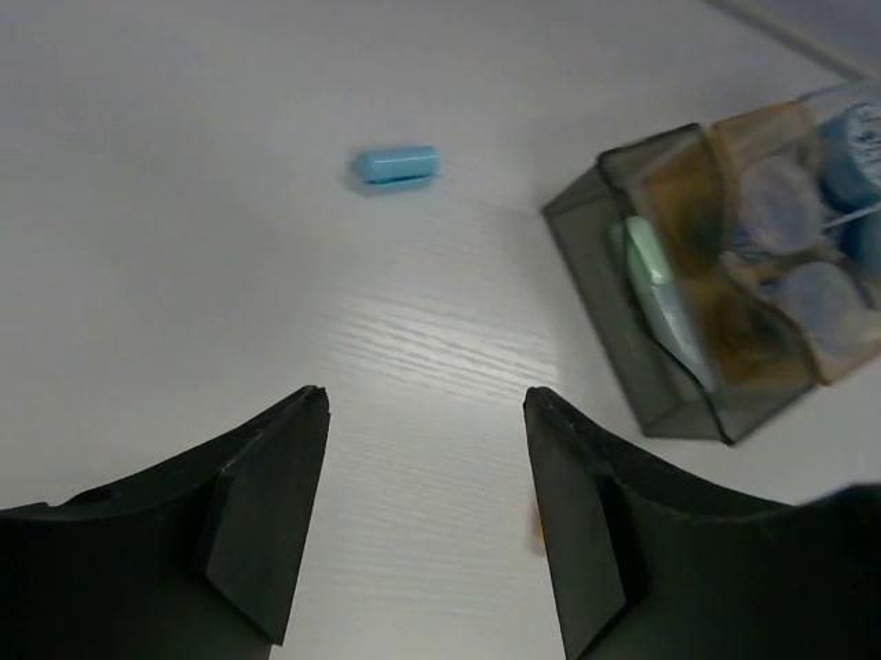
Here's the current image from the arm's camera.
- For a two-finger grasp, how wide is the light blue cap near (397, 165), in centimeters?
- 1.9 cm
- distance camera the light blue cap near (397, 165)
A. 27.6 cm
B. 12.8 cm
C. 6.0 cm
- A
